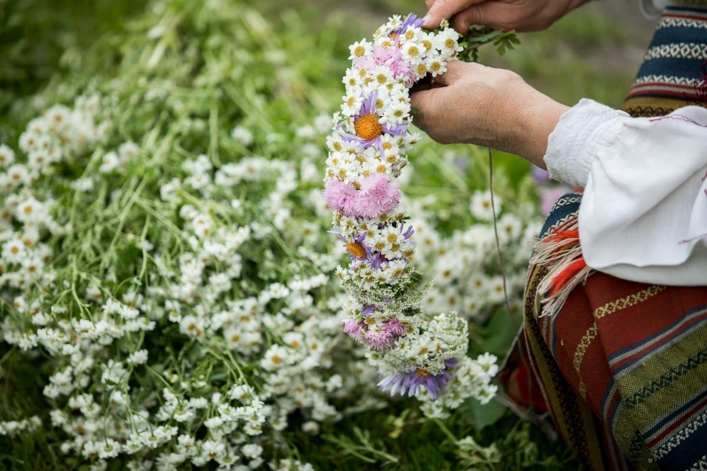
Estimate the camera's range to the tassel fringe at (x=560, y=266). I need it in centimeters.
About 77.3cm.
What's the z-distance of the embroidered cuff at (x=578, y=141) from the camera? I need it in centimeters.
About 73.9cm.
Looking at this photo, is the flower wreath at (x=389, y=226) or pixel (x=65, y=370) farther from where the picture was taken?
Pixel (x=65, y=370).
pixel (x=398, y=366) vs pixel (x=345, y=351), which is further away
Pixel (x=345, y=351).
How far away from the viewer does the purple aster flower at (x=419, y=381) sit? I need it in centimeters.
About 84.1cm.
